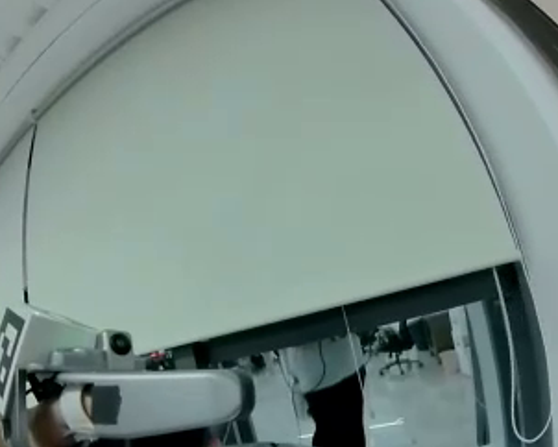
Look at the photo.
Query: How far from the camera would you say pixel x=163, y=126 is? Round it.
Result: 0.59 m
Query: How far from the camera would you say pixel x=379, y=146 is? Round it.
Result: 0.47 m
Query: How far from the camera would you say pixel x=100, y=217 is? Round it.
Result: 0.57 m
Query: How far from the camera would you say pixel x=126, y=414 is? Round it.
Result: 0.10 m
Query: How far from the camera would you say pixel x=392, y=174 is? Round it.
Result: 0.45 m
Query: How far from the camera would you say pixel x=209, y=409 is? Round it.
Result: 0.10 m
